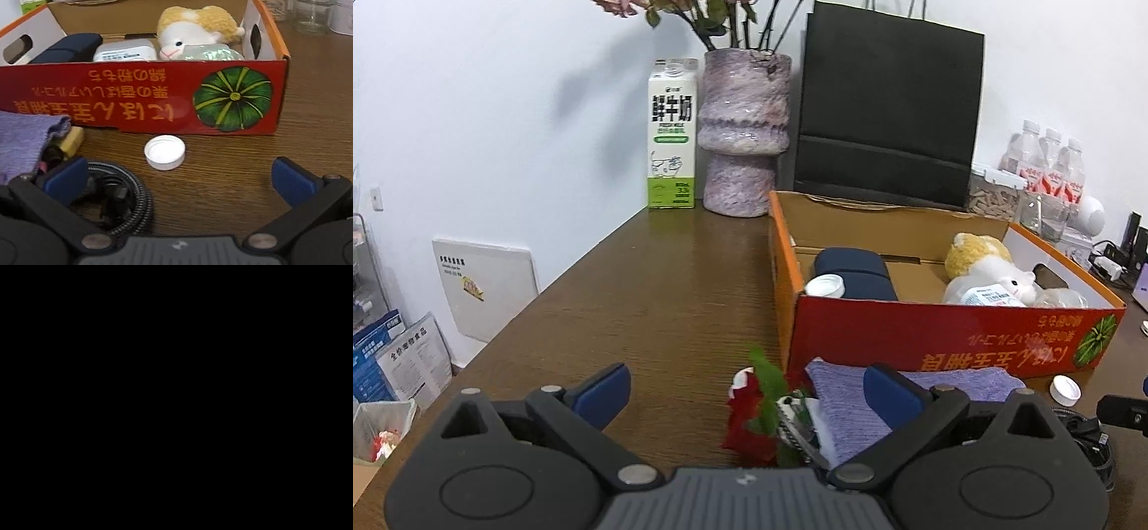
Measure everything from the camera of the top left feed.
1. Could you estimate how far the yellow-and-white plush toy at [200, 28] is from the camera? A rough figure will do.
Approx. 32 cm.
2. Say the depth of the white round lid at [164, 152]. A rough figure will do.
Approx. 21 cm.
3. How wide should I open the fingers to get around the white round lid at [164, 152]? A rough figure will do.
Approx. 3 cm.
